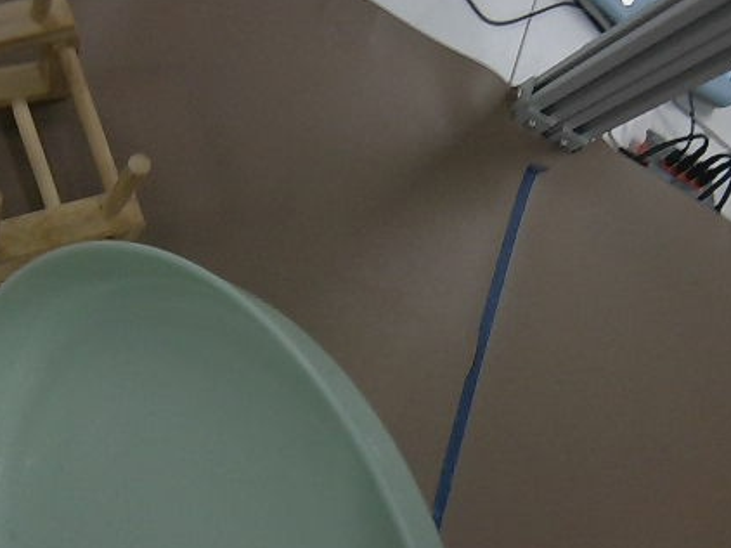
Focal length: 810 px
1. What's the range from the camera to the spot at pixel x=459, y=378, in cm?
around 57 cm
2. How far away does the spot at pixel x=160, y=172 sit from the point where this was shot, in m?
around 0.51 m
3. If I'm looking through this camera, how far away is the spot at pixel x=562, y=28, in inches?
around 32 in
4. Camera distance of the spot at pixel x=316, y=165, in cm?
around 56 cm
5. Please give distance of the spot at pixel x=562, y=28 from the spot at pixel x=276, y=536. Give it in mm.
around 720 mm
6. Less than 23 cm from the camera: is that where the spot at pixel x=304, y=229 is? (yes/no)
no
